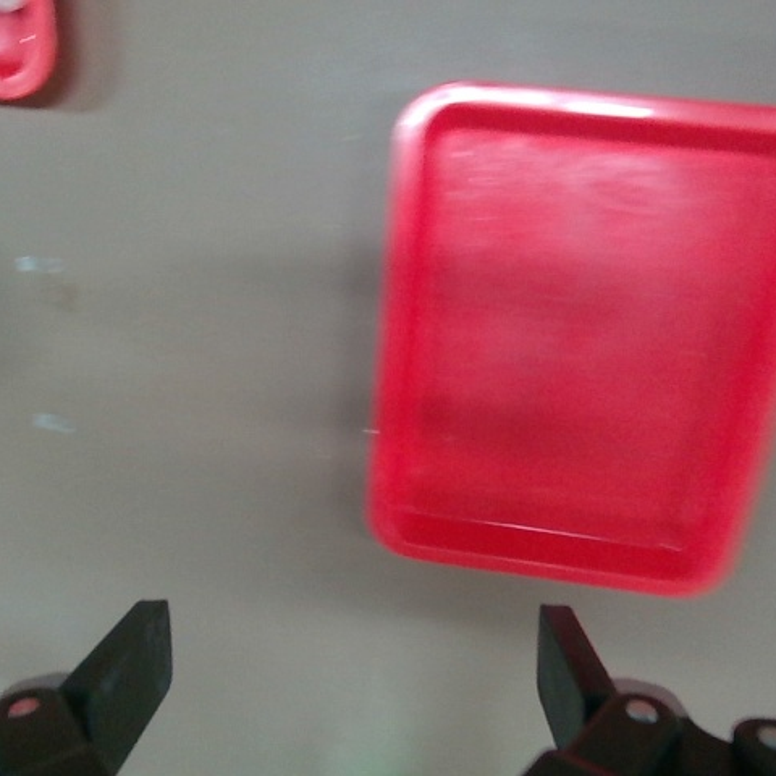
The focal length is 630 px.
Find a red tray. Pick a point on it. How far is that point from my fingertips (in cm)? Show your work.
Where the fingertips would meet: at (360, 618), depth: about 16.4 cm
Red tray: at (608, 259), depth: about 41.7 cm
Forward = object depth - fingertip depth = 41.7 - 16.4 = 25.3 cm
Right of the fingertips: about 14.9 cm
Down from the fingertips: about -14.7 cm
Distance = sqrt(forward^2 + right^2 + down^2) = sqrt(25.3^2 + 14.9^2 + (-14.7)^2) = 32.8 cm
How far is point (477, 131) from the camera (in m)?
0.402
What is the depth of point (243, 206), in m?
0.440
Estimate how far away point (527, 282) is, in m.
0.429
